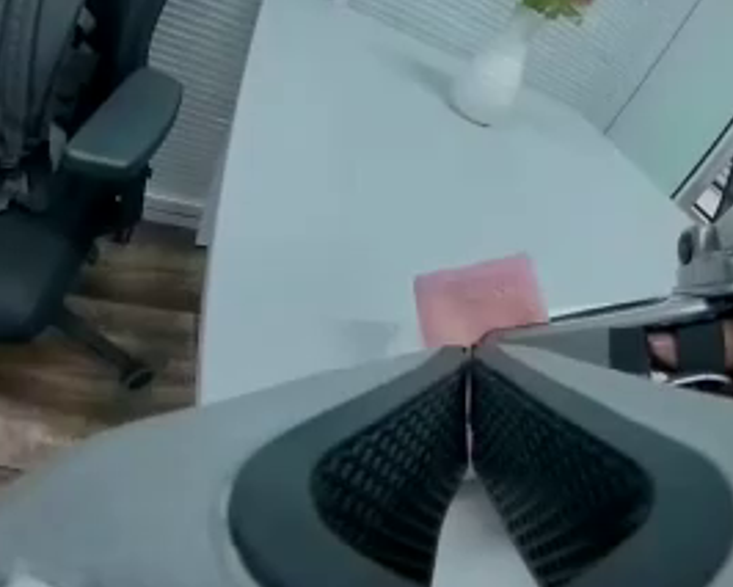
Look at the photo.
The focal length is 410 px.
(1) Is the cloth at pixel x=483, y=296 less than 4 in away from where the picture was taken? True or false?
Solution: false
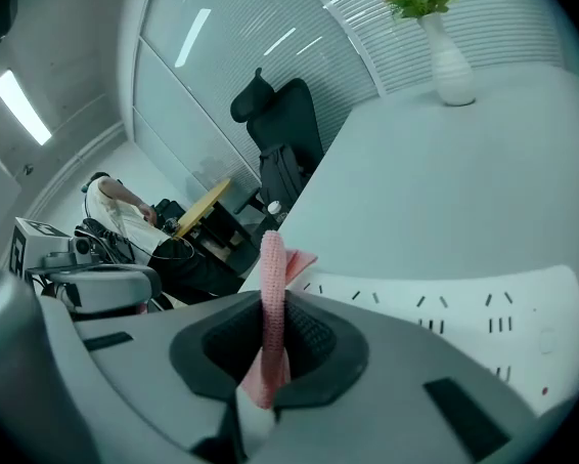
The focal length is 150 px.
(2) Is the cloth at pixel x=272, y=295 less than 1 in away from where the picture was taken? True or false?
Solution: false
